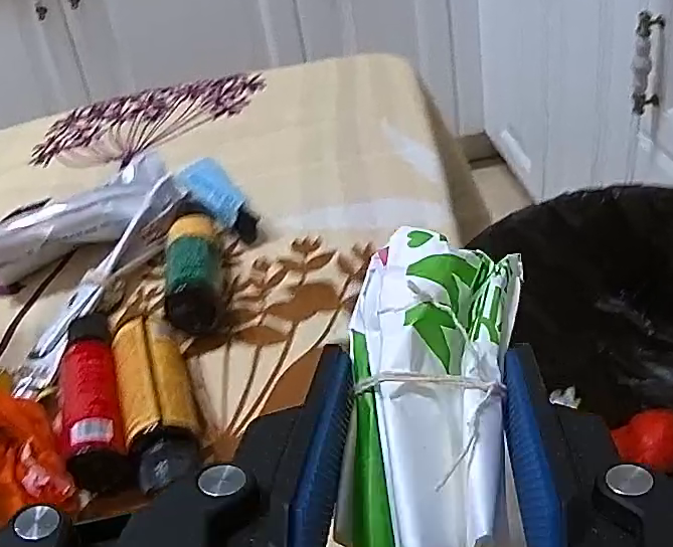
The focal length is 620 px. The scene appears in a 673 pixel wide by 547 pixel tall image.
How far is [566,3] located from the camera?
2.409 ft

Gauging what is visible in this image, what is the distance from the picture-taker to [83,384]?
0.196 metres

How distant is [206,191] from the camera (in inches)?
11.30

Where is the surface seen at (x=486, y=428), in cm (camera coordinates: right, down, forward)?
(2.6, 2.8, 10.5)

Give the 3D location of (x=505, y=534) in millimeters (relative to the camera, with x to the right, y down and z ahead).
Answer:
(28, 46, 98)

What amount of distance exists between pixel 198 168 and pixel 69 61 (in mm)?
945

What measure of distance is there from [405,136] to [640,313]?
215 millimetres

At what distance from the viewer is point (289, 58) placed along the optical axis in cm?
114.4

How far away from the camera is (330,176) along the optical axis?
297mm

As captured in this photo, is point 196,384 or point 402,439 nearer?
point 402,439

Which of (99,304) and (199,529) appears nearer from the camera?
(199,529)

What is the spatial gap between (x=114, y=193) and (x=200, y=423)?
13.0 centimetres

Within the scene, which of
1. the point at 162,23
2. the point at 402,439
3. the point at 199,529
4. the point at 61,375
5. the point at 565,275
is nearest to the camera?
the point at 199,529

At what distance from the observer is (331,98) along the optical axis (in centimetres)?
36.1

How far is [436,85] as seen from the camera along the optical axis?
4.024 feet

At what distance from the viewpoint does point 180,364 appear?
206 mm

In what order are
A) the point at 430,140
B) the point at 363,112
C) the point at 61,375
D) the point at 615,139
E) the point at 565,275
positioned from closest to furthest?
the point at 61,375, the point at 430,140, the point at 363,112, the point at 565,275, the point at 615,139

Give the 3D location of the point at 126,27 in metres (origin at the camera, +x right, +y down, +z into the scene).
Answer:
(-0.407, -0.444, 1.053)

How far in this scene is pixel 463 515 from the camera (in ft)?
0.315

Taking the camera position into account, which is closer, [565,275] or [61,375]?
[61,375]

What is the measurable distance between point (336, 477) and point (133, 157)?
30.6cm

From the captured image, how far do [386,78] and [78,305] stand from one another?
231 mm
